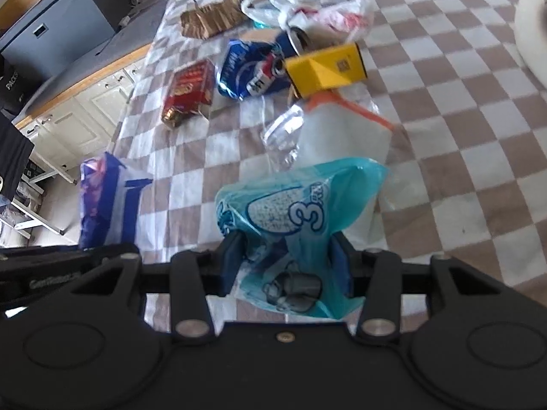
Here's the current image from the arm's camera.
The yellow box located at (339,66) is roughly 1.1 in across.
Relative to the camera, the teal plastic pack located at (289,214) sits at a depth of 5.1 in.
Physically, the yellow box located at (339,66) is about 2.0 in in length.
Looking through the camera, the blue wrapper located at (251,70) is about 12.6 in away.
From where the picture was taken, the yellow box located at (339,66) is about 8.2 in away.
